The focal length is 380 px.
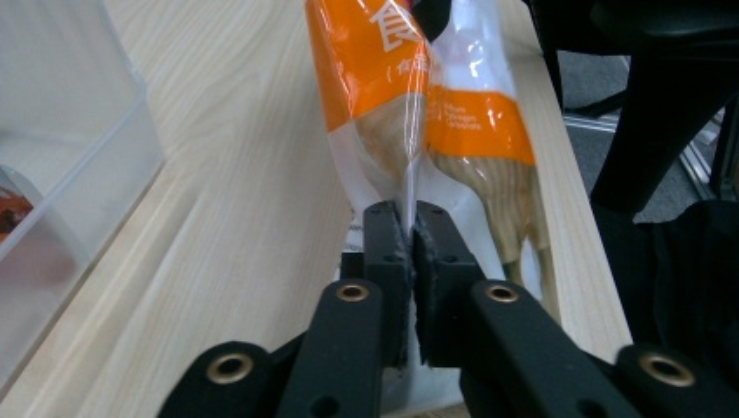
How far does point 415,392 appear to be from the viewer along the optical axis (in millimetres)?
92

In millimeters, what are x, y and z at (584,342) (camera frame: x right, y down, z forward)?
(101, 62, 176)

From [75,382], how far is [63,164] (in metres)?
0.134

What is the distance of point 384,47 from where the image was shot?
119 mm

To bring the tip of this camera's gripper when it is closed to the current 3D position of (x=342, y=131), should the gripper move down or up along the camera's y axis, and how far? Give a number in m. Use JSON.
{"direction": "up", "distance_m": 0.034}

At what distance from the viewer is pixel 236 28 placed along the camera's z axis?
1.086 ft

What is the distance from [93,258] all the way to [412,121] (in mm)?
168

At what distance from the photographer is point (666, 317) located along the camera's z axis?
241 millimetres

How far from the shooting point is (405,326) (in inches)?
3.17

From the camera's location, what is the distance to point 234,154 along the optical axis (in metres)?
0.236

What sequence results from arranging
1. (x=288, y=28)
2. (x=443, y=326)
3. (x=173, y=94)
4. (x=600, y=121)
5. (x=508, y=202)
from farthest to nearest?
(x=600, y=121) > (x=288, y=28) > (x=173, y=94) > (x=508, y=202) > (x=443, y=326)

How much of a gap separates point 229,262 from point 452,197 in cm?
11.7

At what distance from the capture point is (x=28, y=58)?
0.197 meters

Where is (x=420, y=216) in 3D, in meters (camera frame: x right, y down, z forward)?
(0.013, 0.002, 0.099)

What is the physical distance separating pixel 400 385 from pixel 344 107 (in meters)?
0.087

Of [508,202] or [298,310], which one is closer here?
[508,202]

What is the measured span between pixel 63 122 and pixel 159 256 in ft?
0.392

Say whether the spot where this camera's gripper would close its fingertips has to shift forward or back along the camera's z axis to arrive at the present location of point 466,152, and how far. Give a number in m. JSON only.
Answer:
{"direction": "forward", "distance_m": 0.033}

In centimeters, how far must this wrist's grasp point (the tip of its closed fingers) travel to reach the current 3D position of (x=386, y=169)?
2.0

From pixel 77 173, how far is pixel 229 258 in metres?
0.073

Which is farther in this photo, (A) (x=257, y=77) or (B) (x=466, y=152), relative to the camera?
(A) (x=257, y=77)

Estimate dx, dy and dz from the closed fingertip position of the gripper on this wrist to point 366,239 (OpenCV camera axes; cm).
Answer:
(-1.0, -0.1, -2.7)

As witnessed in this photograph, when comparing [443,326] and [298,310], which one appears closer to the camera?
[443,326]

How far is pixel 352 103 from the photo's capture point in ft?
0.410

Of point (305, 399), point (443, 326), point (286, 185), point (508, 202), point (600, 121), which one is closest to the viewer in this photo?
point (305, 399)

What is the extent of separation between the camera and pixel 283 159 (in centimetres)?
23.6

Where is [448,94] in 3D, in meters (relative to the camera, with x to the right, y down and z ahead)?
(0.033, -0.047, 0.155)
